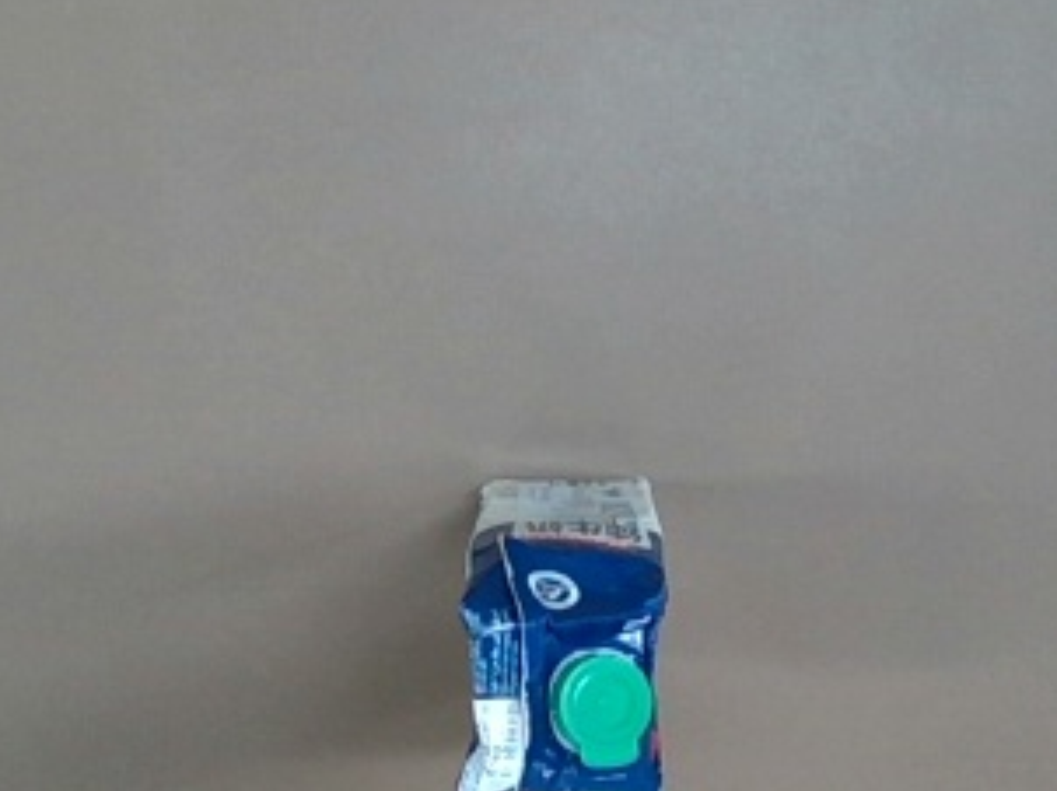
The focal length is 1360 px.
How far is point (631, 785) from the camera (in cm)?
43.2
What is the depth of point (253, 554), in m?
0.621
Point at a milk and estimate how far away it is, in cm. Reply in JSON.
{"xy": [565, 687], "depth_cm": 42.2}
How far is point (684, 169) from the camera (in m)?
0.595
